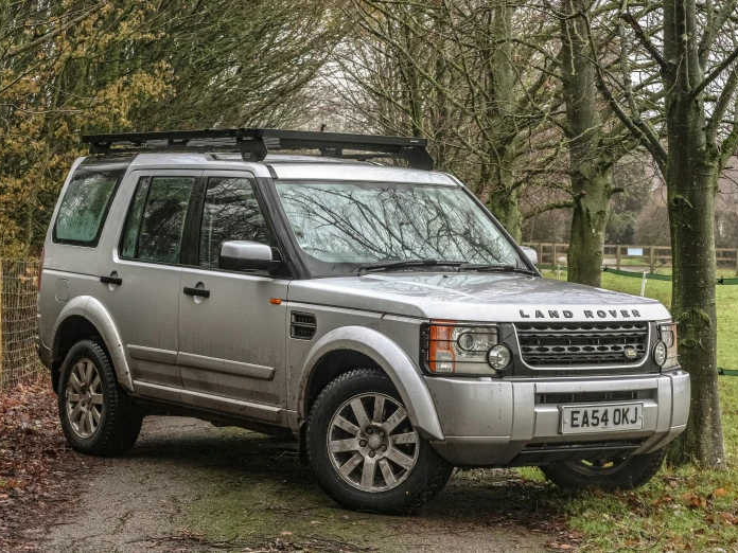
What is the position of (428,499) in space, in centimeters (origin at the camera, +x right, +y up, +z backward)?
(32, -120, -663)

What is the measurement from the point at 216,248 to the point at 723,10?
381cm

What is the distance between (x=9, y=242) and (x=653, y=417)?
13565 millimetres

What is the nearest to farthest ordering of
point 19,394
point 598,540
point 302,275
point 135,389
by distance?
1. point 598,540
2. point 302,275
3. point 135,389
4. point 19,394

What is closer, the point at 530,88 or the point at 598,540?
the point at 598,540

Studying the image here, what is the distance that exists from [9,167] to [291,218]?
11580 mm

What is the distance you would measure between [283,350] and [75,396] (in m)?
2.56

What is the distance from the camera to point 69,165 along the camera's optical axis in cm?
1766

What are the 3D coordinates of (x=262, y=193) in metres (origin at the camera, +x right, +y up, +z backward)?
(-0.67, 0.52, -7.78)

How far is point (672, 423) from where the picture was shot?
693 cm

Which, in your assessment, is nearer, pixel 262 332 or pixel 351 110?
pixel 262 332

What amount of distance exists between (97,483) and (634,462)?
3420 mm

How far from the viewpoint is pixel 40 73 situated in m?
15.5

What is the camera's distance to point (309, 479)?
26.5 ft

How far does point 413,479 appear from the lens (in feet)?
21.6

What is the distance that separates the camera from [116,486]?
789 centimetres

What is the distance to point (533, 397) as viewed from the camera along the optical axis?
640 cm

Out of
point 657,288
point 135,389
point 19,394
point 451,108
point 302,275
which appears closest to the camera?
point 302,275

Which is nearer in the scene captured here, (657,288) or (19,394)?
(19,394)

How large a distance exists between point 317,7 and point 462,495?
16.7 meters

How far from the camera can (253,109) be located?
24.4 m

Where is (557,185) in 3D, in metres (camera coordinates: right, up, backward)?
(2.83, 1.36, -18.65)

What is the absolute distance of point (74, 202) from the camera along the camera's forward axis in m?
9.73
